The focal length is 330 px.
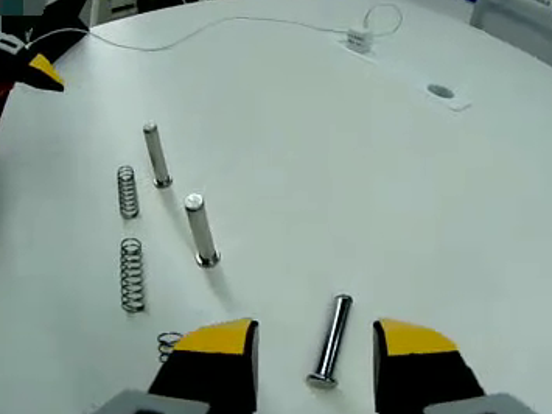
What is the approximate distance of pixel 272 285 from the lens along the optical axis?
21.0cm

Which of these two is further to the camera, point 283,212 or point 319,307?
point 283,212

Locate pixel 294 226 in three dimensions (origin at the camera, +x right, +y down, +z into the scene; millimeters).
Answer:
(14, 14, 243)

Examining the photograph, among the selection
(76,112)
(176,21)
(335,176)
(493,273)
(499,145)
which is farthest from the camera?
(176,21)

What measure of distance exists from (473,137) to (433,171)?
0.104 m

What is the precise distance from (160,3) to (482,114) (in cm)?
269.4

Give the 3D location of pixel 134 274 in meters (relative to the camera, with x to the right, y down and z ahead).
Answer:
(-0.098, 0.048, 0.210)

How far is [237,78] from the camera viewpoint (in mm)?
407

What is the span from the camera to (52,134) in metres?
0.324

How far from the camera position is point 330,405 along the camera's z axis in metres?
0.156

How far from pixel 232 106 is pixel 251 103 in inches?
0.87

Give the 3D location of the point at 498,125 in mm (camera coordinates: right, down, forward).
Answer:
(294, -103, 354)

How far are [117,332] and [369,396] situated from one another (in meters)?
0.154

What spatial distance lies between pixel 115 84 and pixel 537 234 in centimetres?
53.5

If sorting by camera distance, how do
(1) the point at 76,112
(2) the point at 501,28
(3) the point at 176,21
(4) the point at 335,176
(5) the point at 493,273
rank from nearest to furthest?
1. (5) the point at 493,273
2. (4) the point at 335,176
3. (1) the point at 76,112
4. (3) the point at 176,21
5. (2) the point at 501,28

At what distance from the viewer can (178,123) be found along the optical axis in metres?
0.334

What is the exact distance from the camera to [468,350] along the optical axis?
17.0 cm

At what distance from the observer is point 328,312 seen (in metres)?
0.197

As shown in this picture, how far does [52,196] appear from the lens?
0.257 metres

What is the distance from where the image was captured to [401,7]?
0.808 m

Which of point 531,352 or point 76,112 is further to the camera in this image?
point 76,112

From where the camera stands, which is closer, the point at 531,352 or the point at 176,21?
the point at 531,352

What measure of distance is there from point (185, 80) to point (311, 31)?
0.961 feet
